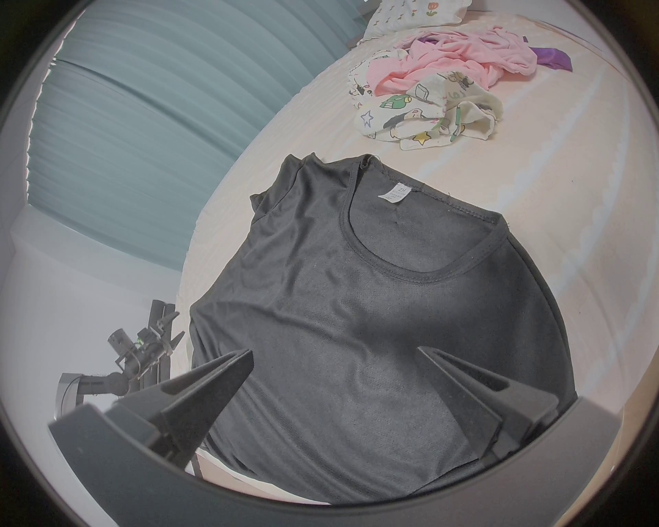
range the point at 340,326 to the point at 256,328 (cm):
13.8
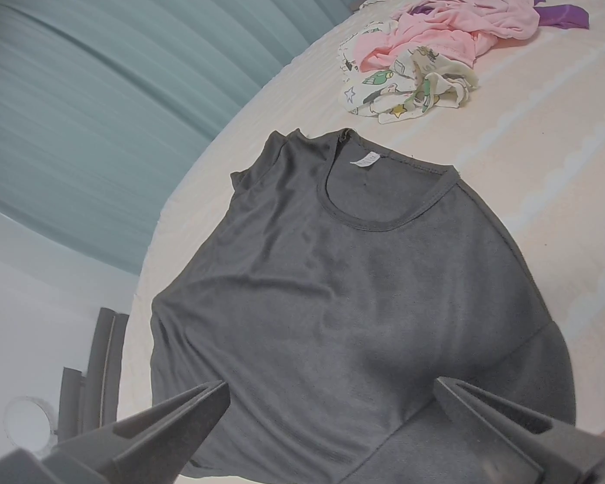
range the point at 478,248 to the point at 239,451 (cm):
28.3
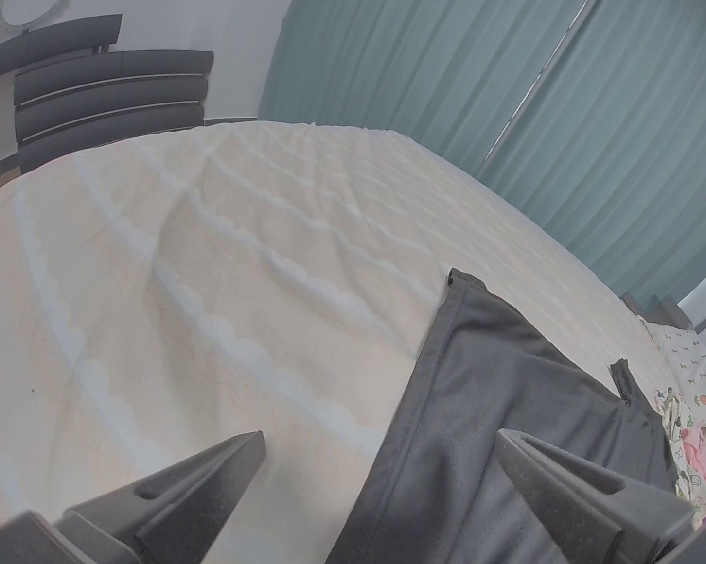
range the point at 495,179 to the point at 448,435 (cm):
156.6
